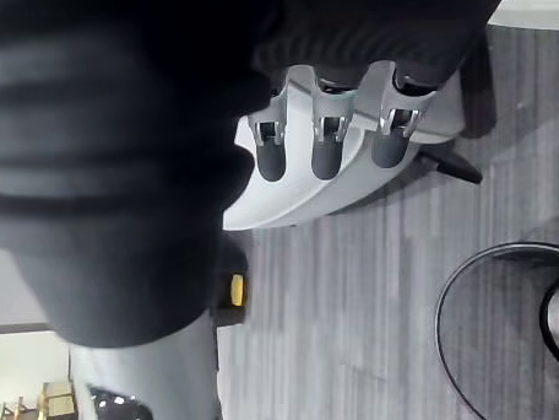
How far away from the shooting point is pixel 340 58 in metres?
0.072

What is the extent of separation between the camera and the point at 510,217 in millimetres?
659

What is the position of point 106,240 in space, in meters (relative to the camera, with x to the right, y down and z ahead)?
(-0.022, 0.004, 0.047)

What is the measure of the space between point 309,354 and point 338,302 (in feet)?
0.728

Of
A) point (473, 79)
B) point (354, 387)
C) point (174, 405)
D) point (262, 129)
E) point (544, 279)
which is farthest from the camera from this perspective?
point (354, 387)

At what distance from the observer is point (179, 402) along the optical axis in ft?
0.198

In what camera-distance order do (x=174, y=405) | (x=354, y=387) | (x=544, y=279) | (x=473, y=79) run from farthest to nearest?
(x=354, y=387), (x=473, y=79), (x=544, y=279), (x=174, y=405)

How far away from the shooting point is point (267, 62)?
0.062m

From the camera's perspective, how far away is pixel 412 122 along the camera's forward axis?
0.509 feet

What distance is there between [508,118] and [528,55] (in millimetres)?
106

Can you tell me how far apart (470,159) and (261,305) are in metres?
0.933

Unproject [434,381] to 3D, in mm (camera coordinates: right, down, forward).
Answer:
(324, 357, 748)

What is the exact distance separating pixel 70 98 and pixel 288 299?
124.8 centimetres

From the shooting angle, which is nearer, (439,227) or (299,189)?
(299,189)

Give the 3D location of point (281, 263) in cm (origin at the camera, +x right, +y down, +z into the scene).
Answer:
(0.5, 18.9, 131.0)

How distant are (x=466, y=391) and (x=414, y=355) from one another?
0.361m

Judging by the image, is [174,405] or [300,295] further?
[300,295]

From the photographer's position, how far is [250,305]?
148.5cm

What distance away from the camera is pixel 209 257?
5.9 cm

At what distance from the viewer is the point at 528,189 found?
2.096 ft

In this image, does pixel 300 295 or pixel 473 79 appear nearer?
pixel 473 79

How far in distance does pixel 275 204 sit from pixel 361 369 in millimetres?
536

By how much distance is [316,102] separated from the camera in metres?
0.147
